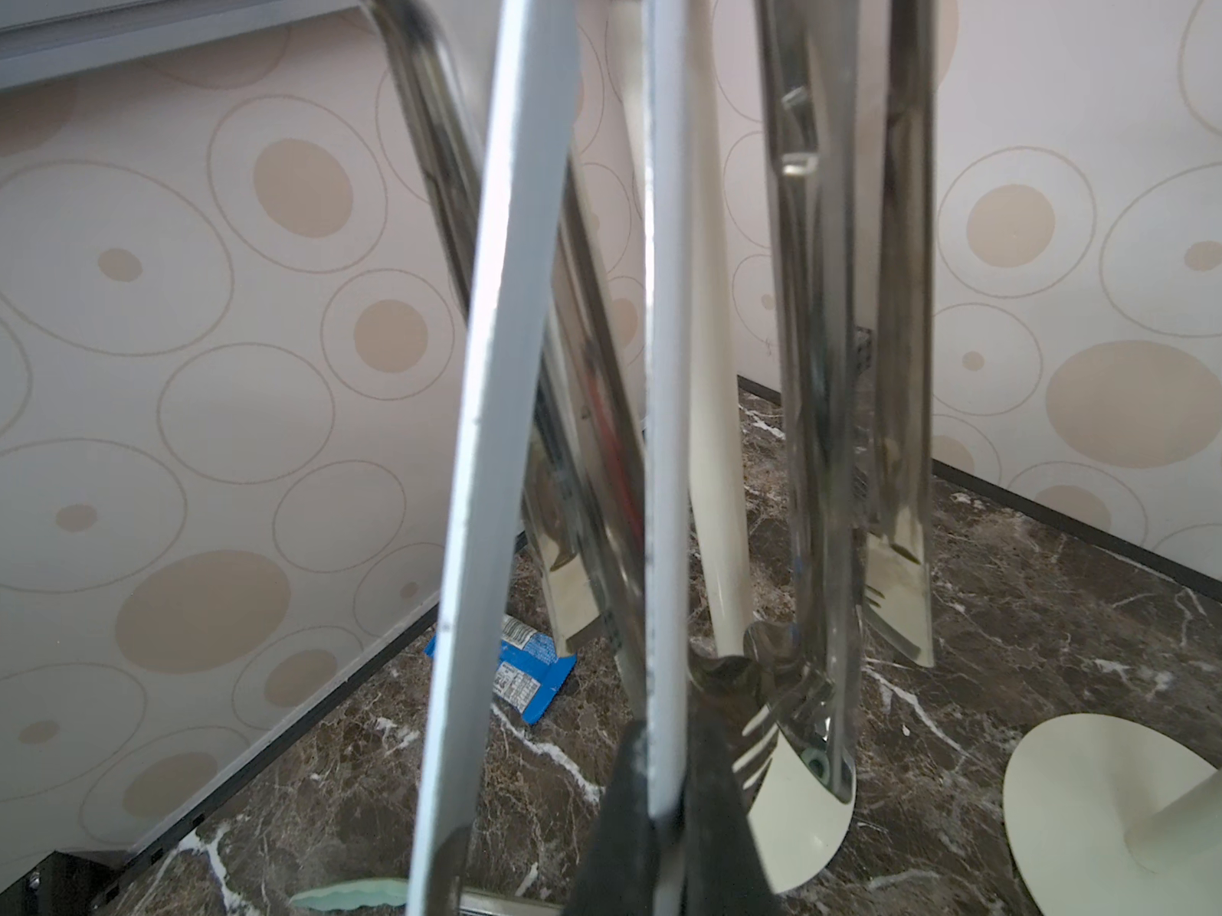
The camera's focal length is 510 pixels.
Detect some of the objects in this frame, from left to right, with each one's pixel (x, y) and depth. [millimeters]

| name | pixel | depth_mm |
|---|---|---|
| blue packet | [529, 674] | 415 |
| white round-base stand | [797, 826] | 324 |

